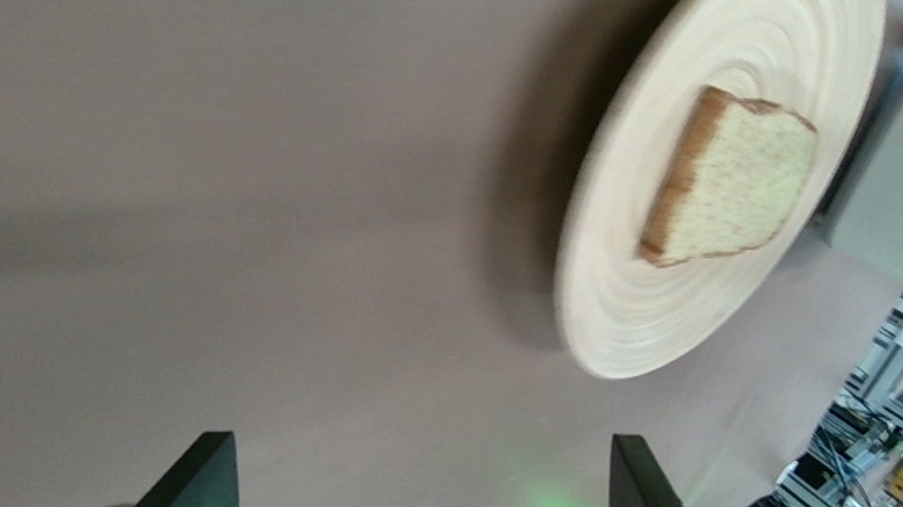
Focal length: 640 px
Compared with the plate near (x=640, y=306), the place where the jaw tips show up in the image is lower.
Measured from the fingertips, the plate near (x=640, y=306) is 27.2cm away.
